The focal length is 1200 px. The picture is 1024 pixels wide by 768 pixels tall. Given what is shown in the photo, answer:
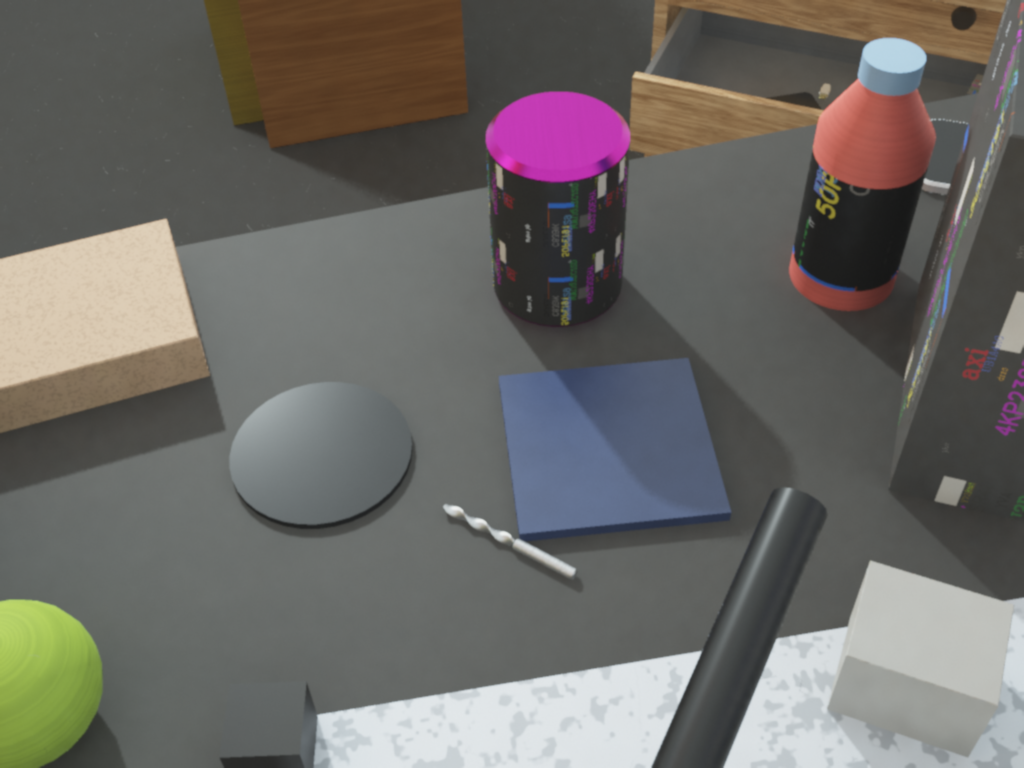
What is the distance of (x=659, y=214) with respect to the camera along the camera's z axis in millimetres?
736

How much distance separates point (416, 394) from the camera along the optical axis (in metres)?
0.643

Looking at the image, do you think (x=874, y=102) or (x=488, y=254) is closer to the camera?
(x=874, y=102)

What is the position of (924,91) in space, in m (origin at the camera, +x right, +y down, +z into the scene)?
(0.541, -0.384, 1.579)

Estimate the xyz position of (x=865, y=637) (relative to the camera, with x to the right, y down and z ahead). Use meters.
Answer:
(0.143, 0.102, 0.486)

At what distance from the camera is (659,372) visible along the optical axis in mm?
640

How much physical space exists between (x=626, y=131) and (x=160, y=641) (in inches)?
13.22

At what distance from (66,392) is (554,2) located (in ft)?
5.958

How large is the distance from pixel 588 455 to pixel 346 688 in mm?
166

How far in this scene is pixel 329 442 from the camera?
24.30 inches

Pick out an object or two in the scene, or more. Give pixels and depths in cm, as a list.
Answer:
- block [922, 659]: 47.9 cm
- bottle [864, 182]: 61.0 cm

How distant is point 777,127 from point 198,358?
3.103ft

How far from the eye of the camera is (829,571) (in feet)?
1.845

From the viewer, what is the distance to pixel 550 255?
0.629m

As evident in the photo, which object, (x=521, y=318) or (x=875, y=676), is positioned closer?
(x=875, y=676)

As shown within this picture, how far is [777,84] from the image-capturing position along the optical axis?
5.243ft

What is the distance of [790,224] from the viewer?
726 mm

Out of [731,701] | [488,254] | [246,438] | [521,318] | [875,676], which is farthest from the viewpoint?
[488,254]
